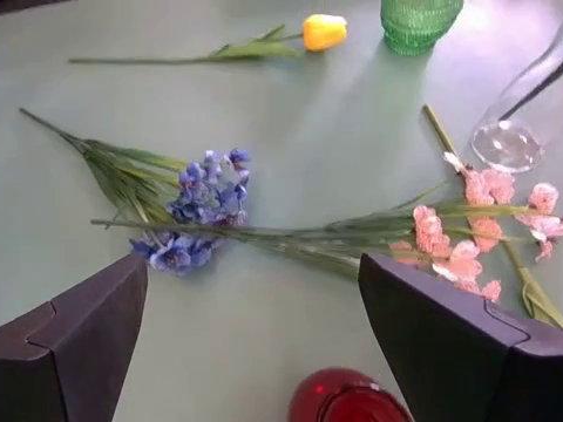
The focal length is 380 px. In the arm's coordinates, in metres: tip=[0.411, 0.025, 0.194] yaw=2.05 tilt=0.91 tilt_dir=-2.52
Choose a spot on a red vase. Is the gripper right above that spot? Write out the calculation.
Red vase: at (339, 396)
Going straight down, the gripper lands at: (291, 372)
Offset right in the picture ≈ 0.024 m
Offset up in the picture ≈ -0.025 m
Picture right, in the arm's axes = (cos(yaw), sin(yaw)) = (cos(2.05), sin(2.05)) = (-0.461, 0.887)
Picture up, in the arm's axes = (-sin(yaw), cos(yaw)) = (-0.887, -0.461)
Move = offset right × picture right + offset up × picture up = 0.024 × (-0.461, 0.887) + (-0.025) × (-0.887, -0.461) = (0.011, 0.033) m
Goal = tip + move = (0.411, 0.025) + (0.011, 0.033) = (0.422, 0.058) m
Distance to move = √(0.011² + 0.033²) = 0.035 m
Lined up (within 0.02 m)? 0.035 ≥ 0.02, so no
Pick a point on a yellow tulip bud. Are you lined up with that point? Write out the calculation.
Yellow tulip bud: at (324, 31)
Going straight down, the gripper lands at: (291, 372)
Offset right in the picture ≈ 0.062 m
Offset up in the picture ≈ 0.321 m
Picture right, in the arm's axes = (cos(yaw), sin(yaw)) = (cos(2.05), sin(2.05)) = (-0.461, 0.887)
Picture up, in the arm's axes = (-sin(yaw), cos(yaw)) = (-0.887, -0.461)
Move = offset right × picture right + offset up × picture up = 0.062 × (-0.461, 0.887) + 0.321 × (-0.887, -0.461) = (-0.313, -0.093) m
Goal = tip + move = (0.411, 0.025) + (-0.313, -0.093) = (0.098, -0.068) m
Distance to move = √((-0.313)² + (-0.093)²) = 0.327 m
Lined up (within 0.02 m)? 0.327 ≥ 0.02, so no
